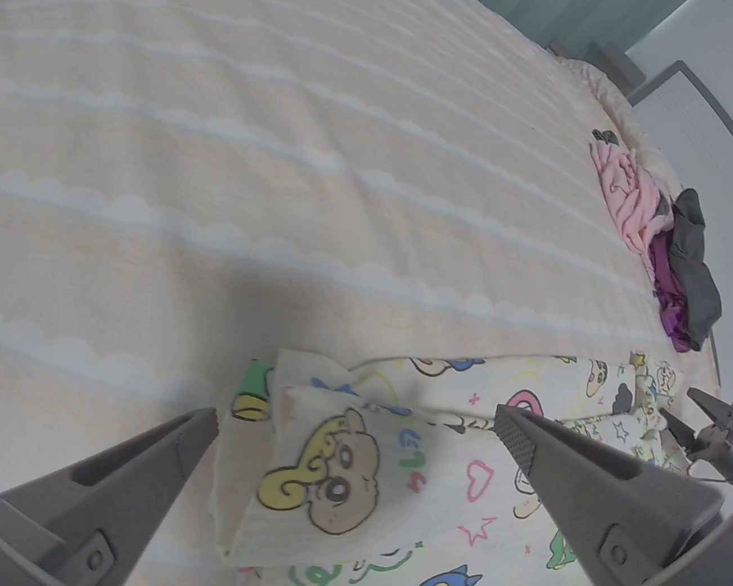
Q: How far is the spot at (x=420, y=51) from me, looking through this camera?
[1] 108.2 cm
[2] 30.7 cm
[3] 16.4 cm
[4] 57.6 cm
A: 2
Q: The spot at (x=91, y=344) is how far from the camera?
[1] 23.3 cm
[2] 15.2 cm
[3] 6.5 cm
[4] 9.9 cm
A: 4
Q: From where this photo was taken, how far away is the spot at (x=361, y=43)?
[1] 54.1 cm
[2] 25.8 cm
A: 2
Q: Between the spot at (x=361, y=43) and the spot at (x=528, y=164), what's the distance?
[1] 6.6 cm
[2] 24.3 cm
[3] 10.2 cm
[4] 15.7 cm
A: 2
